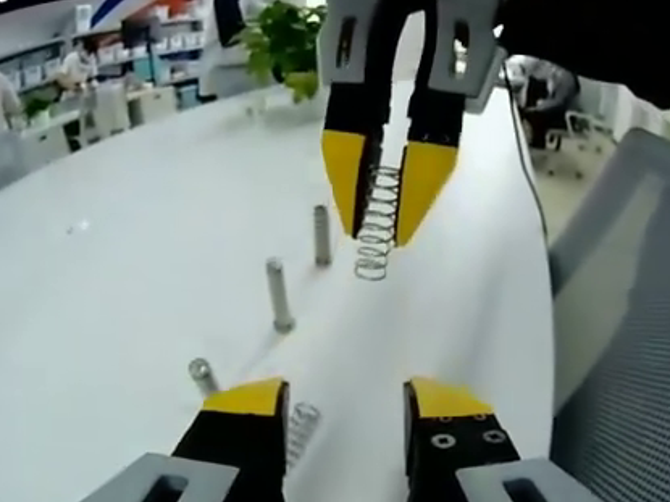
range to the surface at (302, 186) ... 18.7 inches.
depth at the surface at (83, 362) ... 8.3 inches.
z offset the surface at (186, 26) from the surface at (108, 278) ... 130.8 inches.
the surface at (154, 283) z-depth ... 11.7 inches.
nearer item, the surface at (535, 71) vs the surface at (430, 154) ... The surface at (430, 154).
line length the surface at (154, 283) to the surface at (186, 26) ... 192.9 inches.
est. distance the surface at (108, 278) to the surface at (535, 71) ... 147.7 inches.
